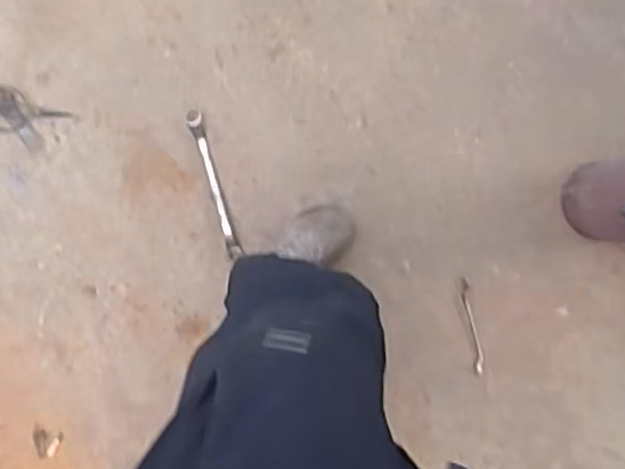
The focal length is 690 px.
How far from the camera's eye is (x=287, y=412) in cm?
55.5

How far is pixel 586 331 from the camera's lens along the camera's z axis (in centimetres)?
142.0

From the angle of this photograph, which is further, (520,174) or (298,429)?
(520,174)

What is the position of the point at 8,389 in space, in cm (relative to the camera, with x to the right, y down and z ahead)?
(-62.4, 31.3, 138.9)

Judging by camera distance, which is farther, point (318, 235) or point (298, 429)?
point (318, 235)

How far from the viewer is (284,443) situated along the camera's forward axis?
1.734ft

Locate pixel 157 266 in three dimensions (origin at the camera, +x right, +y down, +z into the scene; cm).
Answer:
(-31.9, 6.2, 138.9)

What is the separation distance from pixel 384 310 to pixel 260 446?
35.27 inches

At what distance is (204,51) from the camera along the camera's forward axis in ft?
4.48

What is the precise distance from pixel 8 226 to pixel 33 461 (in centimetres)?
48.1

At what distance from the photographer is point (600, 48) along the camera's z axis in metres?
1.37

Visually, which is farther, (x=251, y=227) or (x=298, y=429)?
(x=251, y=227)

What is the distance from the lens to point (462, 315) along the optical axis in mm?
1400

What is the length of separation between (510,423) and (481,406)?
0.217ft

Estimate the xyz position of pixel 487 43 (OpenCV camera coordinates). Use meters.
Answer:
(0.344, -0.382, 1.371)

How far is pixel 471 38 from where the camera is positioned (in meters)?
1.37

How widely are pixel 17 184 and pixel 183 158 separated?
0.35 metres

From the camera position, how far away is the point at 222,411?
54.4cm

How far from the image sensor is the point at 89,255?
1391 mm

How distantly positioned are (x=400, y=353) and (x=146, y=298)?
0.52 meters

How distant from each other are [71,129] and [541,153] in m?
0.95
